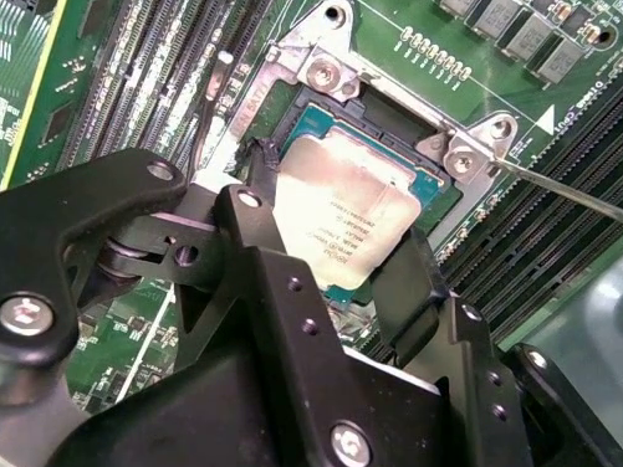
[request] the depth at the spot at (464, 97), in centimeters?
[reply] around 13.8 cm
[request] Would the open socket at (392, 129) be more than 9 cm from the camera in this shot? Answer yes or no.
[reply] yes
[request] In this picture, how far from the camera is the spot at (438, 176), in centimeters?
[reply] around 14.6 cm
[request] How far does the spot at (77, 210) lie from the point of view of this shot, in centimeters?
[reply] around 8.4 cm
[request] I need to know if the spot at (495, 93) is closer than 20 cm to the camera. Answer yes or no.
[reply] yes
